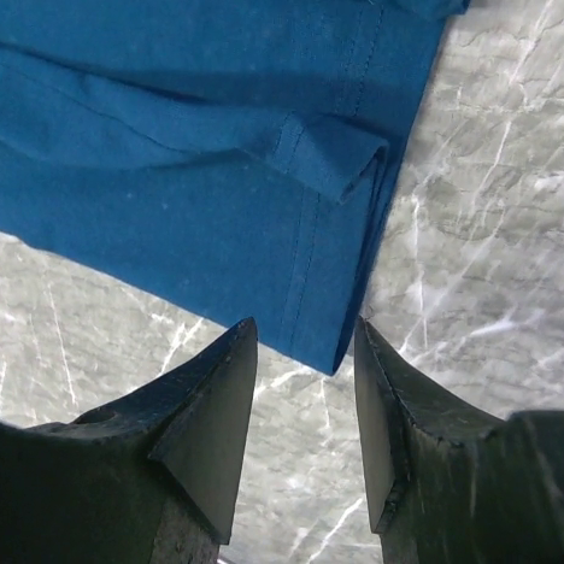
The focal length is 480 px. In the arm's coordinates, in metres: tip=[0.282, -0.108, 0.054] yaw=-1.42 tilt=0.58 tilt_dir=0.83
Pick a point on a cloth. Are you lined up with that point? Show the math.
Cloth: pixel (63, 136)
Where the gripper would land: (346, 280)
Error right in the picture ~ -0.121 m
Error up in the picture ~ 0.049 m
Picture right, in the arm's axes = (cos(yaw), sin(yaw)) = (cos(-1.42), sin(-1.42)) = (0.150, -0.989)
Picture up, in the arm's axes = (-sin(yaw), cos(yaw)) = (0.989, 0.150)
Move = error right * picture right + error up * picture up = -0.121 * (0.150, -0.989) + 0.049 * (0.989, 0.150) = (0.030, 0.127) m
Target = tip + move = (0.282, -0.108) + (0.030, 0.127) = (0.312, 0.019) m
Distance to move = sqrt(0.030**2 + 0.127**2) = 0.130 m
Lined up (within 0.02 m)? 0.130 >= 0.02, so no
